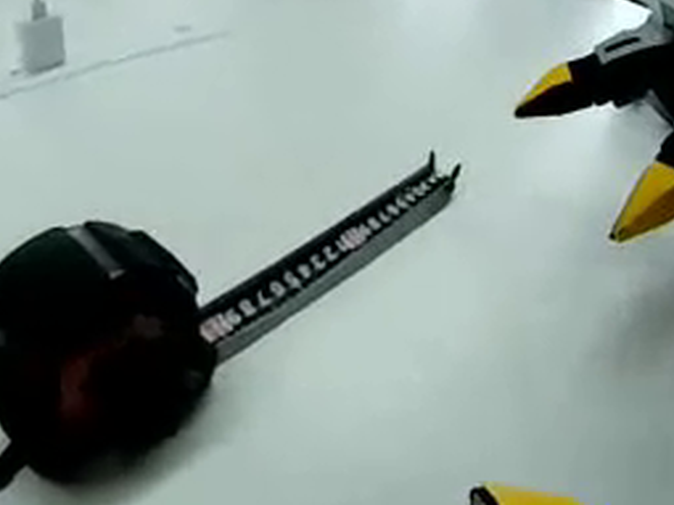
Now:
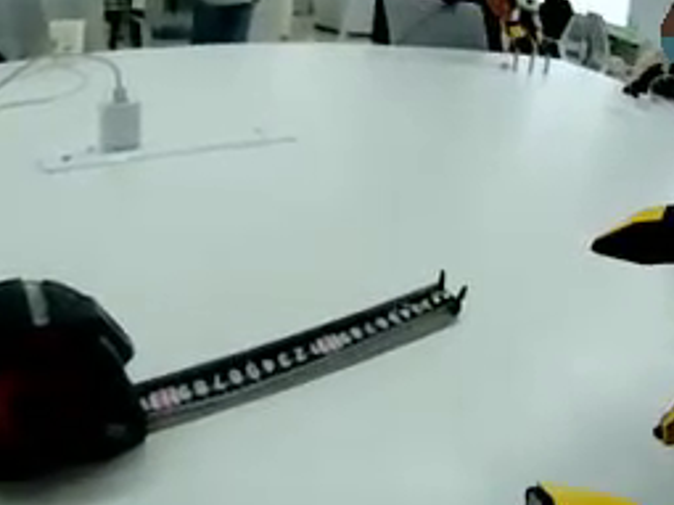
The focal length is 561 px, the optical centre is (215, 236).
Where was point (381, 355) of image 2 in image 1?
[401, 241]
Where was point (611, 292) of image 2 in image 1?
[571, 152]
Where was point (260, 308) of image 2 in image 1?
[262, 211]
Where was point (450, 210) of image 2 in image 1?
[399, 90]
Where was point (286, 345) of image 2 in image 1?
[315, 246]
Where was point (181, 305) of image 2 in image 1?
[179, 222]
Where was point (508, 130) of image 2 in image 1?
[420, 9]
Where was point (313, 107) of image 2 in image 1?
[223, 1]
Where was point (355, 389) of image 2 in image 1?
[388, 279]
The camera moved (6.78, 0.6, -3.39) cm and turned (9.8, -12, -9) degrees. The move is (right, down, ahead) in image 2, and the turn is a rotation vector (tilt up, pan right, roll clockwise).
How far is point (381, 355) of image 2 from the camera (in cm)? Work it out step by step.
Match in image 1: (401, 241)
Lens distortion: too large to triangulate
Estimated depth ≈ 32.3 cm
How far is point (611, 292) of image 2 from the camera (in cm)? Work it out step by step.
Match in image 1: (571, 152)
Lens distortion: too large to triangulate
Estimated depth ≈ 38.7 cm
